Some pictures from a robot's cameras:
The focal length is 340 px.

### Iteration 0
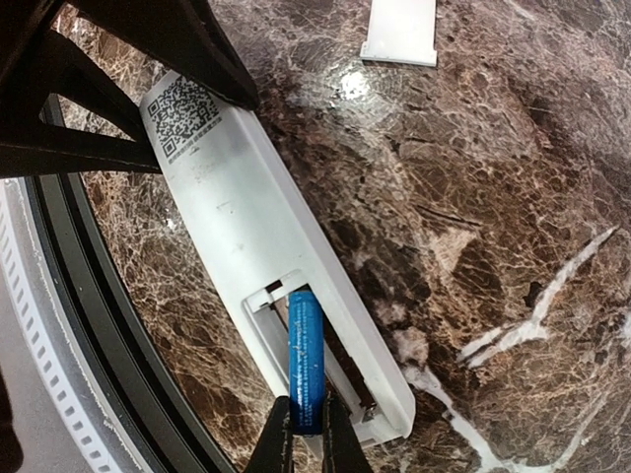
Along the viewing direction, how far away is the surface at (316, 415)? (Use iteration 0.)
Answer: I'd estimate 86 millimetres.
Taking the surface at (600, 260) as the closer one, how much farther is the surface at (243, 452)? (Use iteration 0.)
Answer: Approximately 41 millimetres.

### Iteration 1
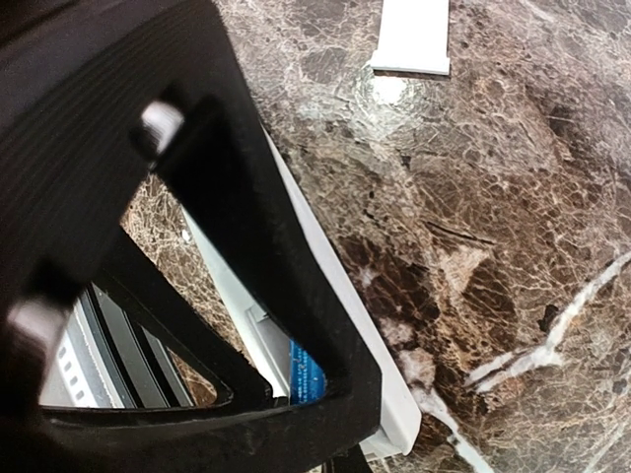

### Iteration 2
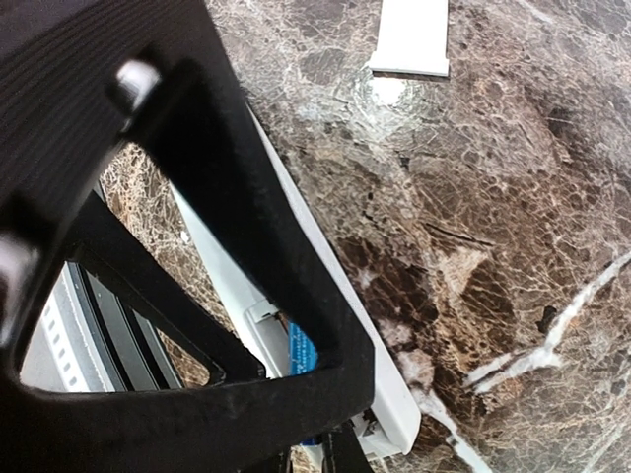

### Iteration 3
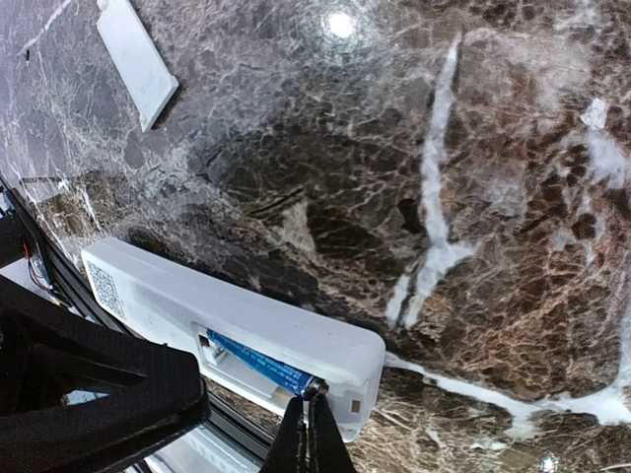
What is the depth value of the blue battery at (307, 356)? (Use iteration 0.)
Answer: Close to 90 millimetres.
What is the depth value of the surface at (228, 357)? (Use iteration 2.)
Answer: Its depth is about 83 millimetres.

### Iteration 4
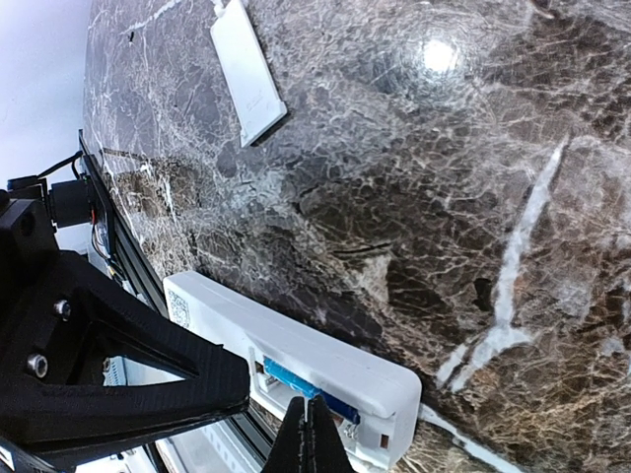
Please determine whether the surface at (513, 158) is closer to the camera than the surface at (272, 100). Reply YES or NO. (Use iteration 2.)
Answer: YES
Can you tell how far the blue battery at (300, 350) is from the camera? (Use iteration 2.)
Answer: Maybe 91 millimetres.
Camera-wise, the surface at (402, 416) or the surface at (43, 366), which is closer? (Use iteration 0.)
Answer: The surface at (402, 416) is nearer the lens.
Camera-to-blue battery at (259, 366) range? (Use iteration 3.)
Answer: It's roughly 96 millimetres from the lens.
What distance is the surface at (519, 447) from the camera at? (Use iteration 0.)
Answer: It's about 91 millimetres away.
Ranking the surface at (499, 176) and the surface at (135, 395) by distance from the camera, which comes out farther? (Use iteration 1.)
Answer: Probably the surface at (135, 395).
